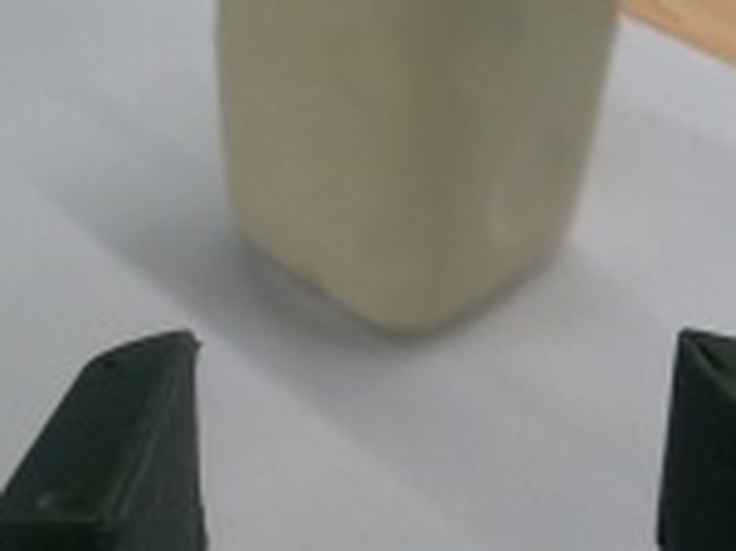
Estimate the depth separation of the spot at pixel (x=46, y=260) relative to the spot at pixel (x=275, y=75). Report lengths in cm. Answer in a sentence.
Relative to the camera, the spot at pixel (x=46, y=260) is deeper than the spot at pixel (x=275, y=75) by 4.9 cm.
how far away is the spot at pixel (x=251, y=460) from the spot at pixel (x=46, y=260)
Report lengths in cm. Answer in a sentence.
A straight line from the spot at pixel (x=46, y=260) to the spot at pixel (x=251, y=460) would be 9.6 cm long.
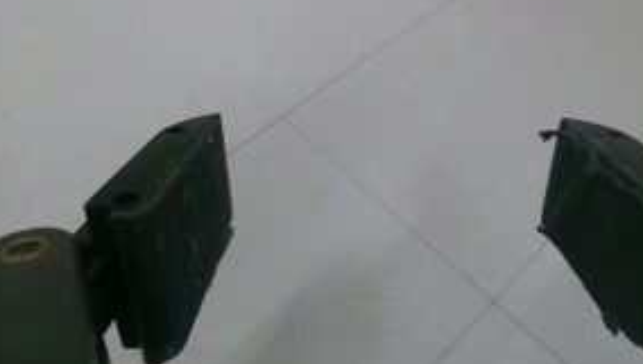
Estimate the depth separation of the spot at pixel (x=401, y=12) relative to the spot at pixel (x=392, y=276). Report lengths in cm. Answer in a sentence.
Relative to the camera, the spot at pixel (x=401, y=12) is deeper than the spot at pixel (x=392, y=276) by 5.9 cm.
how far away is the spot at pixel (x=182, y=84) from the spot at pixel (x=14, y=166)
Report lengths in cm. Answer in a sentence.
A straight line from the spot at pixel (x=14, y=166) to the spot at pixel (x=182, y=84) would be 6.2 cm long.
